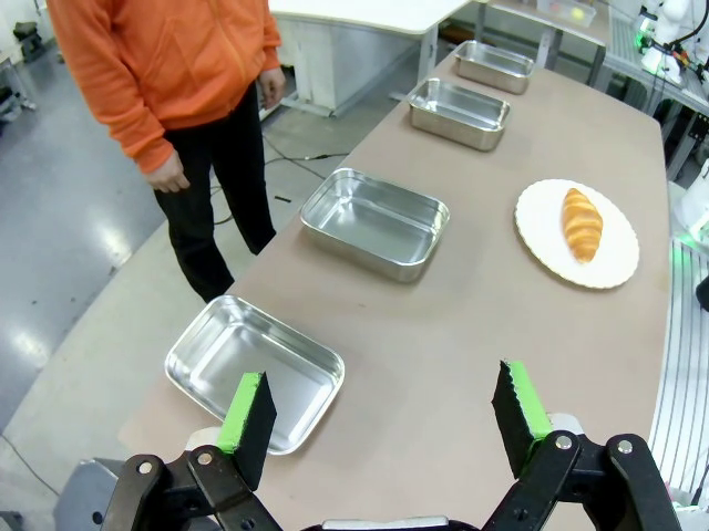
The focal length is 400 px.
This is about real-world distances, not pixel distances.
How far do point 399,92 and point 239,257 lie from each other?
4.861 feet

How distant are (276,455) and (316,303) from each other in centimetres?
19.9

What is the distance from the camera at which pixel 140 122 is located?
0.64 m

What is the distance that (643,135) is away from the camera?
0.76 meters

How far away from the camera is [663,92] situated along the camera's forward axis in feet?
3.57

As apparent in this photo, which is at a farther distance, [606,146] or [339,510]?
[606,146]

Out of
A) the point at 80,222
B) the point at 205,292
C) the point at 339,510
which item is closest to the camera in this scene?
the point at 339,510

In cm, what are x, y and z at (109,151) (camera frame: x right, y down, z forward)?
(-156.4, -76.9, 215.5)

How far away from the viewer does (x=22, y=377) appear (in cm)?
132.6

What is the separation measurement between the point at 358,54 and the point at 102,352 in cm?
202.2

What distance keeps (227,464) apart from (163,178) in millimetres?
788

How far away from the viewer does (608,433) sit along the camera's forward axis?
0.40 m

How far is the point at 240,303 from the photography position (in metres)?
0.46

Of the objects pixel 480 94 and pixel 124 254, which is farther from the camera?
pixel 124 254

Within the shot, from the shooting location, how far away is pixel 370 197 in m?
0.59

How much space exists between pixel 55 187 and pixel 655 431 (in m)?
2.94

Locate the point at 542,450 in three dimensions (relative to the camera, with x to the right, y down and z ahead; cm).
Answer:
(4.7, 4.4, 8.5)

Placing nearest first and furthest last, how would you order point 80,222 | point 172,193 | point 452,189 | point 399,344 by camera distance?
point 399,344
point 452,189
point 172,193
point 80,222

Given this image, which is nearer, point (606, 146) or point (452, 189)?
point (452, 189)

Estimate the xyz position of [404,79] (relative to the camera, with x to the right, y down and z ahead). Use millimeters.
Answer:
(337, -1278, 2447)

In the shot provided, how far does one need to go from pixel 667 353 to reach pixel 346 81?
2060mm

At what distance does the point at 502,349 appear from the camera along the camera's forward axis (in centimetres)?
47.5

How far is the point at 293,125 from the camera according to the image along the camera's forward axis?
2.18m
